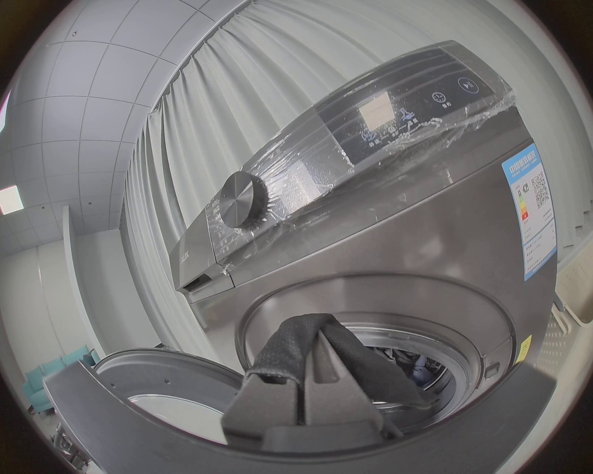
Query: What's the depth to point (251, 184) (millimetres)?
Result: 143 mm.
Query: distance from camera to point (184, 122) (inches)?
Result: 38.3 in.
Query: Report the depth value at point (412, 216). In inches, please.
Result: 4.1 in.
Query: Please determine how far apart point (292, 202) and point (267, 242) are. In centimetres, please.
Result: 5.1 cm.
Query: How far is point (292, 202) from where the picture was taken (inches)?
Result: 5.4 in.
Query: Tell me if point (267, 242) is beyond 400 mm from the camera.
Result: No.
